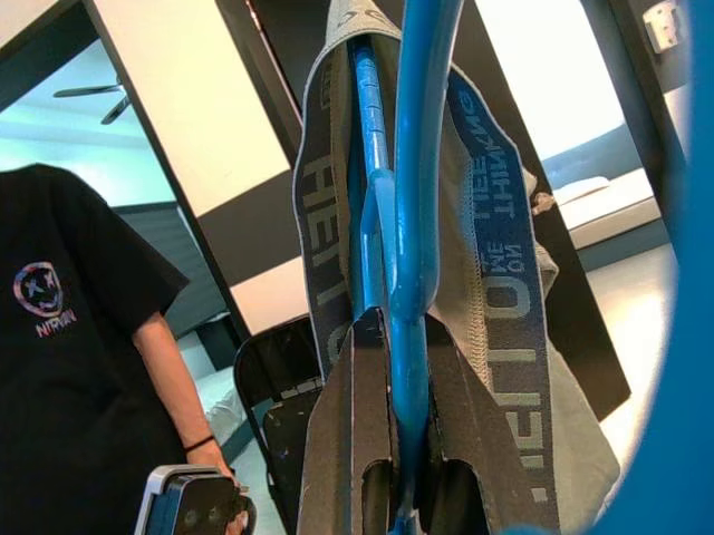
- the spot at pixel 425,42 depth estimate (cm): 6.1
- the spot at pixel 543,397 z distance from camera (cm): 12.9
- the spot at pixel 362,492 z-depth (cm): 6.1
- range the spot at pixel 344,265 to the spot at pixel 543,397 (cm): 7.1
